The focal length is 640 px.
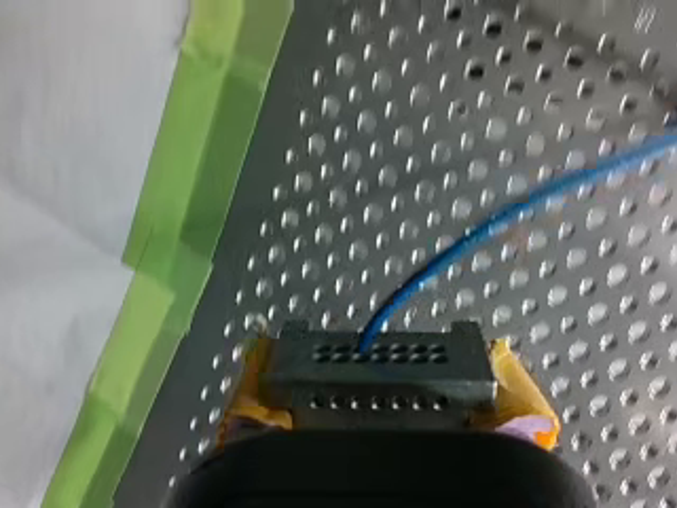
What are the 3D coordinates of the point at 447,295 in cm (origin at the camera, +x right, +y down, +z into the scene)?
(5.5, 2.1, 31.9)

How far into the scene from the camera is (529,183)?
30.1 centimetres

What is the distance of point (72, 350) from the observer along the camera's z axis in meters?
0.386

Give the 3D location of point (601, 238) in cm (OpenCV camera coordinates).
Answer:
(12.4, -0.8, 29.6)

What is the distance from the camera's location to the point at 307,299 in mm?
340

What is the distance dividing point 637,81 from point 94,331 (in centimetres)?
31.7

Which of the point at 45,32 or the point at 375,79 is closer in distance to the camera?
the point at 375,79

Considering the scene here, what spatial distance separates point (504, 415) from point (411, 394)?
0.017 m

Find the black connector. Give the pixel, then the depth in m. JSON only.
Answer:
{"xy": [379, 358], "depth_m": 0.120}

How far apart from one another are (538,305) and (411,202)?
0.265 ft

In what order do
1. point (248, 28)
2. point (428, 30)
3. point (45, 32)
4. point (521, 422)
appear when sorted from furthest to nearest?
point (45, 32) > point (248, 28) > point (428, 30) > point (521, 422)

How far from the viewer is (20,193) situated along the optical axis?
381 mm

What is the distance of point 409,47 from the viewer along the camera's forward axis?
1.006ft

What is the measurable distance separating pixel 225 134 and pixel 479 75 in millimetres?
133

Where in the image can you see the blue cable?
(557, 187)

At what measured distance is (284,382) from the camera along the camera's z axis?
0.117 meters

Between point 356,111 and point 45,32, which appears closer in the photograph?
point 356,111

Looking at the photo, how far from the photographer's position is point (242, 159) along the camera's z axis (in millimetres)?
338

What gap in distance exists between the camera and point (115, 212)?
14.32 inches
